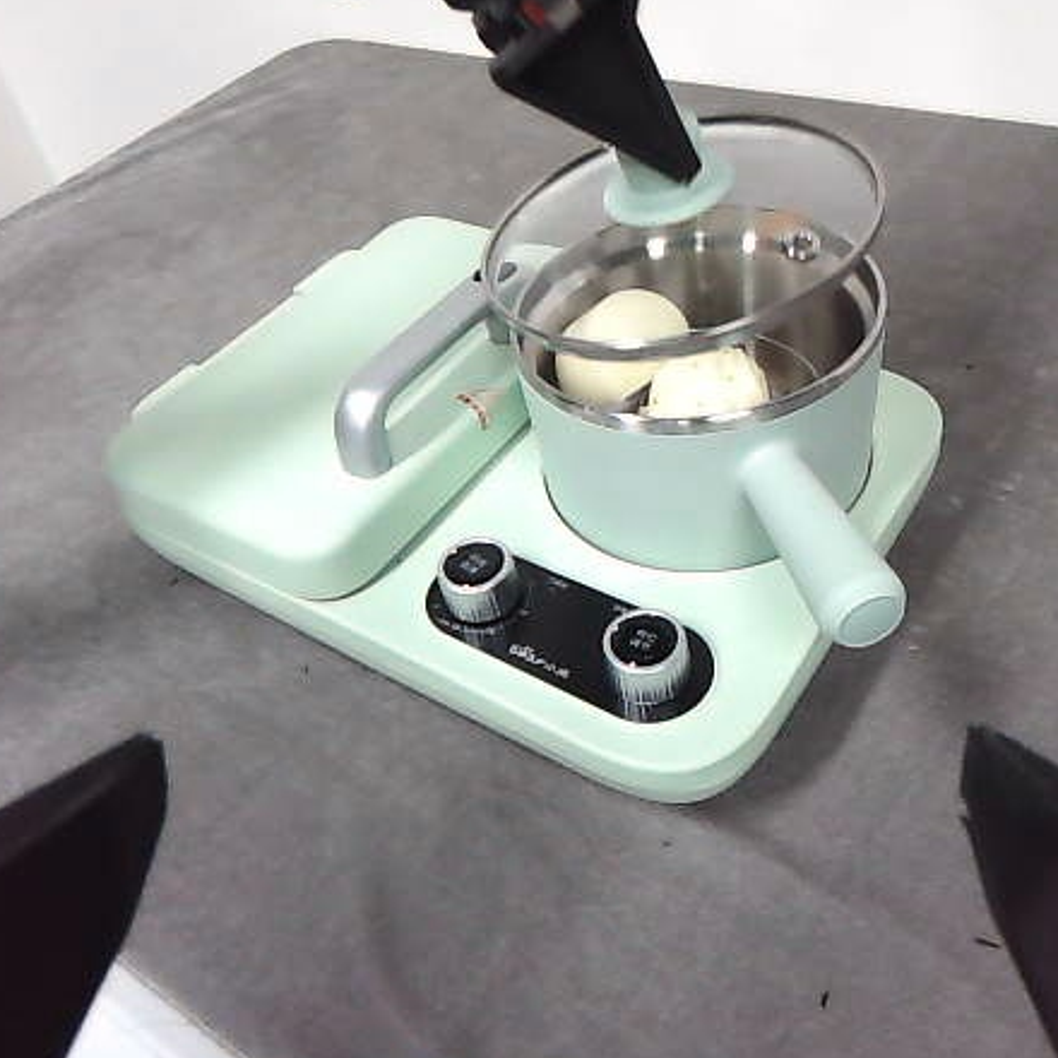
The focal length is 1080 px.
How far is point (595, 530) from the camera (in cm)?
47.4
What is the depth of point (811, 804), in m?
0.439
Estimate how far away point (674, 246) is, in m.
0.430
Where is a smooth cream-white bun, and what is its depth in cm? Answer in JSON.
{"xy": [722, 378], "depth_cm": 42.7}
